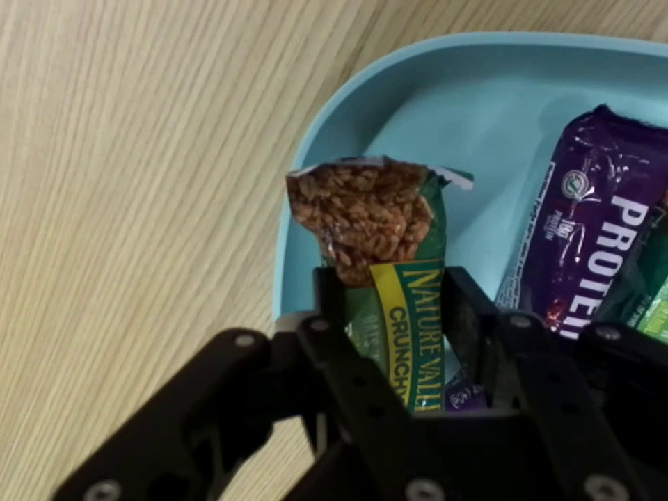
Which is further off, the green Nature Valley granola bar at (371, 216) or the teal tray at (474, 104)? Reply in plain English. Looks like the teal tray.
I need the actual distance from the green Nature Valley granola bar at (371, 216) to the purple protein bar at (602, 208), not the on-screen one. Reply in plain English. Best guess: 0.081 meters.
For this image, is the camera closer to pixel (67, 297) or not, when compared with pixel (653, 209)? no
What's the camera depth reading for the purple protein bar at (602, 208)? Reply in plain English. 0.174 meters from the camera.
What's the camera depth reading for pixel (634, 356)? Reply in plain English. The camera is 0.117 meters from pixel (634, 356).
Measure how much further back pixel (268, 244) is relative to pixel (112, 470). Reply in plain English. By about 0.150 meters.
